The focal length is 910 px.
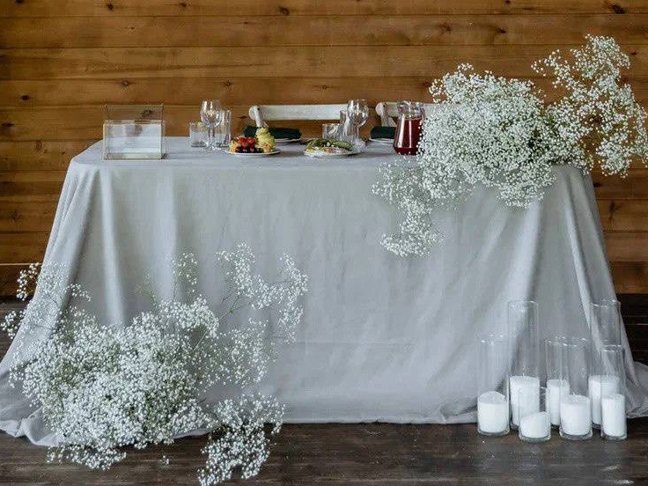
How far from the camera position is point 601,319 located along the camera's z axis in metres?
2.47

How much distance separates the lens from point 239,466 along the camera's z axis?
230 cm

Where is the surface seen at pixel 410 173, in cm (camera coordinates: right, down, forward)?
(24, -19, 250)

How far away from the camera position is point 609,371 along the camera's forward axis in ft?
7.90

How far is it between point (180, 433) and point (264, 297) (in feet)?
1.42

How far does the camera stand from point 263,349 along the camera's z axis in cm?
259

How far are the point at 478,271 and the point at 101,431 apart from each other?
43.6 inches

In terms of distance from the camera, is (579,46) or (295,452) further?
(579,46)

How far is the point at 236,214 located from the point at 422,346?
0.65 meters

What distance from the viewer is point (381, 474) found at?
2.23 meters

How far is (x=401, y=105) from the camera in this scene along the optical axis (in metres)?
2.67

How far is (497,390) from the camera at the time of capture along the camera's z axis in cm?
250

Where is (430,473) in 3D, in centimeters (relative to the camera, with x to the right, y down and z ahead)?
(26, 57, 224)

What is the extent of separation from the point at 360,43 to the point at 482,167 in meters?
1.55

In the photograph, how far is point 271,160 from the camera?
261cm

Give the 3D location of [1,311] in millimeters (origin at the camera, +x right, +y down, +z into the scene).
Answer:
(-1324, 280, 3740)

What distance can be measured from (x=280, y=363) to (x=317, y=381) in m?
0.12

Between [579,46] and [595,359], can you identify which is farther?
[579,46]

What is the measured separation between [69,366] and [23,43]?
6.37 feet

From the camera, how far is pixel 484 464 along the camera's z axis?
228 centimetres

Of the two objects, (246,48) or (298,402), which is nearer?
(298,402)
